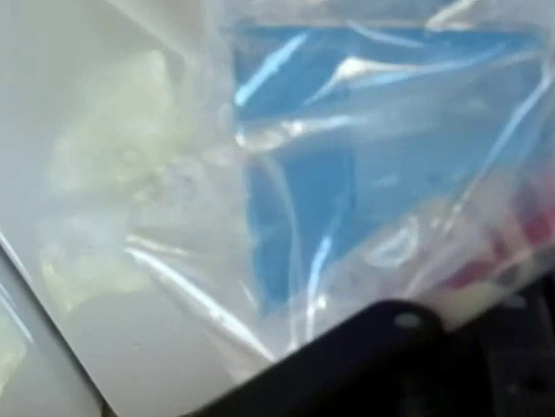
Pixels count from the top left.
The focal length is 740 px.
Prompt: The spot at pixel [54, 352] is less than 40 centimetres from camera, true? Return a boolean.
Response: True

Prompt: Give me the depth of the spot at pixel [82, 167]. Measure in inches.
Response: Close to 8.9 inches.

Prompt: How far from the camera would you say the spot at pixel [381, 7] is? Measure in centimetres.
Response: I'd estimate 18.9 centimetres.

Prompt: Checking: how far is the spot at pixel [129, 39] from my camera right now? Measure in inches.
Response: Maybe 7.8 inches.

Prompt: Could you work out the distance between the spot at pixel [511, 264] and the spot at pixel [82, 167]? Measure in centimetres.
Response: Approximately 13.4 centimetres.

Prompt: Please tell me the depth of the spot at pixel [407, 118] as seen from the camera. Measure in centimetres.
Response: Maybe 19.3 centimetres.

